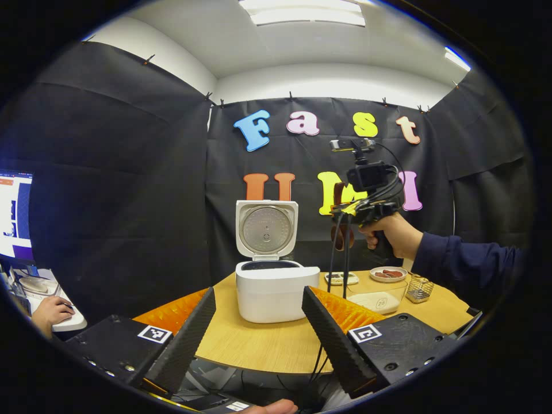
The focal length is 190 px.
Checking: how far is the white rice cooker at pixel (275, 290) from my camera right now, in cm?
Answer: 38.3
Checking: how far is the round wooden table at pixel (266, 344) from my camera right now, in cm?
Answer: 29.7
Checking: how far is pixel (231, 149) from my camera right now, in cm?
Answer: 117.7
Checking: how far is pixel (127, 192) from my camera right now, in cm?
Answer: 62.3
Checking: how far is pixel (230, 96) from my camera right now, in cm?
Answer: 175.8
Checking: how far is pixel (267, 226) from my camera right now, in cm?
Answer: 65.5
